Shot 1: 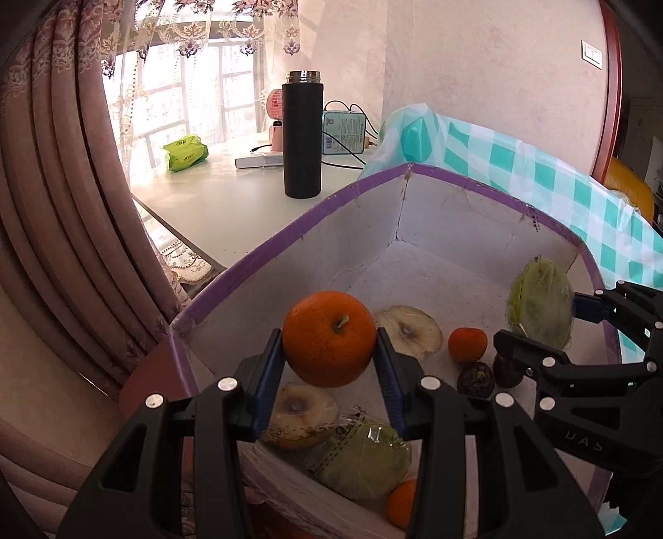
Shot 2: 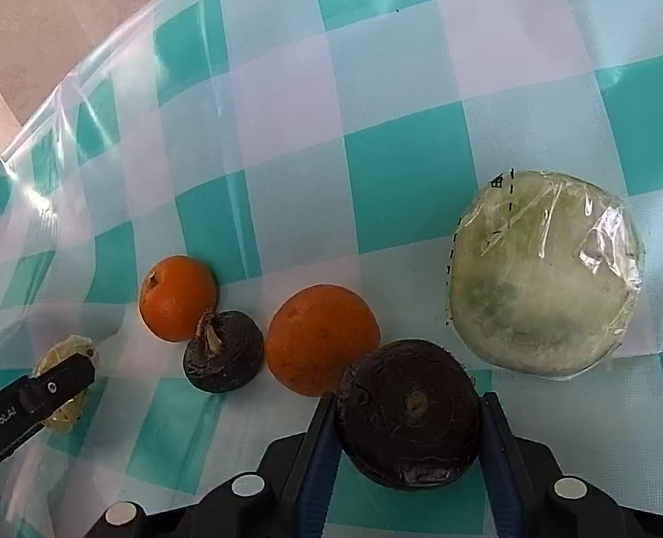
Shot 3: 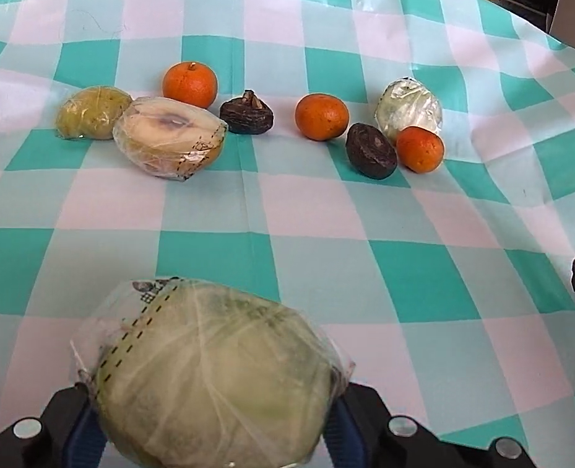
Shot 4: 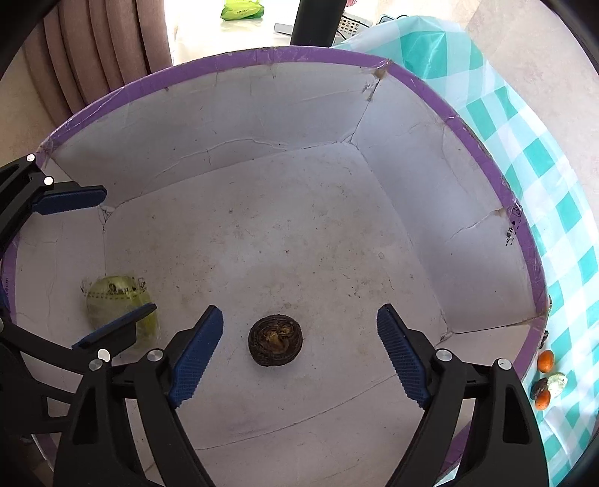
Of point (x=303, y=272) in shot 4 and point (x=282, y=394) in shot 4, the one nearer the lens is point (x=282, y=394) in shot 4.
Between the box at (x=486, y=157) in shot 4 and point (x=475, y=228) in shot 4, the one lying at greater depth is point (x=475, y=228) in shot 4.
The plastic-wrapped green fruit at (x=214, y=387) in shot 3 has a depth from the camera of 8.0 centimeters.
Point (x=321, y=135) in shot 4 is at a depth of 22.4 centimeters.
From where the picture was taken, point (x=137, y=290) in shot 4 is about 12.9 centimeters away.
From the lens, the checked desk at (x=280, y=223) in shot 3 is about 21.0 centimeters away.
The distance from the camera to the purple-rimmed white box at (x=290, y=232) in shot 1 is 17.5 centimeters.
